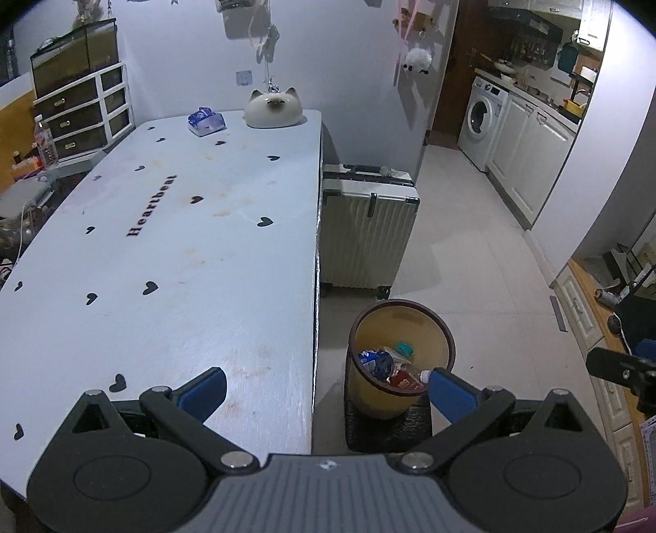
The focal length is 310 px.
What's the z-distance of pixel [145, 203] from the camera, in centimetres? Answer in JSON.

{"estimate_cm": 53.8}

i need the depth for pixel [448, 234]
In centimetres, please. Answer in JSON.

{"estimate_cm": 169.9}

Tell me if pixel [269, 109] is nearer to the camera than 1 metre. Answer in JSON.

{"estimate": true}

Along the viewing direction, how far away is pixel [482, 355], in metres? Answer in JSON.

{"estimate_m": 1.209}

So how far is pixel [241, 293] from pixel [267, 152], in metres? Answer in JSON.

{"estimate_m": 0.446}

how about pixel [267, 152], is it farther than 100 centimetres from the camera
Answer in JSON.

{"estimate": false}

